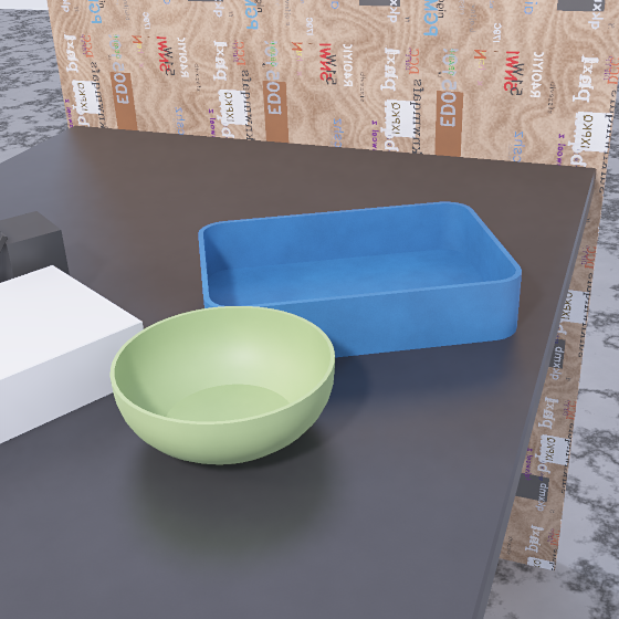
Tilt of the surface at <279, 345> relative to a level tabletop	67 degrees
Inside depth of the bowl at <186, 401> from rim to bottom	1.9 inches
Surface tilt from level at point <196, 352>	61 degrees
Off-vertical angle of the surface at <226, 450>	19 degrees
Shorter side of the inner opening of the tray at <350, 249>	6.1 inches
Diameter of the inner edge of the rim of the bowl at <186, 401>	5.3 inches
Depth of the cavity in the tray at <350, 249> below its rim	1.7 inches
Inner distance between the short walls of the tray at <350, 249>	9.0 inches
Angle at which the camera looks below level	28 degrees
